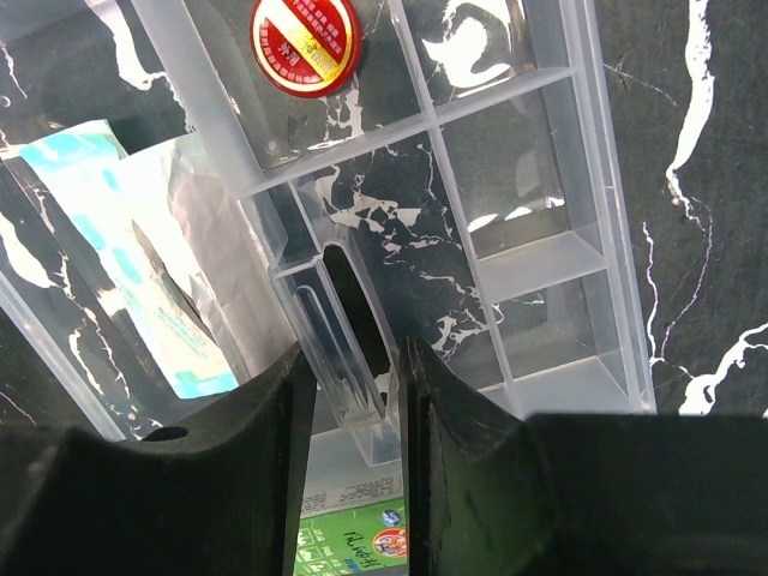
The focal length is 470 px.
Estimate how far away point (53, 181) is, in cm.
12.8
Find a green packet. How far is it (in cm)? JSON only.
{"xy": [353, 540], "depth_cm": 15.8}
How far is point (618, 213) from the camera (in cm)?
13.4
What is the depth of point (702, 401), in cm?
16.0
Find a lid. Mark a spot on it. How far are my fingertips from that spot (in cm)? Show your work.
Where the fingertips would meet: at (359, 345), depth: about 14.9 cm
Lid: at (307, 41), depth: about 11.1 cm
Forward = object depth - fingertip depth = 11.1 - 14.9 = -3.8 cm
Right of the fingertips: about -1.0 cm
Down from the fingertips: about -7.6 cm
Straight-line distance = sqrt(forward^2 + right^2 + down^2) = sqrt((-3.8)^2 + (-1.0)^2 + (-7.6)^2) = 8.6 cm
